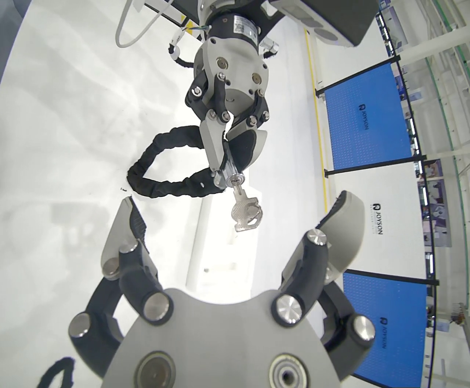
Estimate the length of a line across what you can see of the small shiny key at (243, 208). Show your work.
Physical span ≈ 2.5 cm
Edges: (232, 208), (261, 208)
Apparent span = 261 - 232 = 29 px
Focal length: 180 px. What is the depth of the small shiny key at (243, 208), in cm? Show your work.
Depth = focal length * physical span / apparent span = 180 * 2.5 / 29 = 15.5 cm
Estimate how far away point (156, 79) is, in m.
0.42
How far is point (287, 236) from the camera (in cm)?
186.9
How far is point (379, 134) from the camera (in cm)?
261.0
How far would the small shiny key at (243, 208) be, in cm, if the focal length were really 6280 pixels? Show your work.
Depth = focal length * physical span / apparent span = 6280 * 2.5 / 29 = 541.4 cm
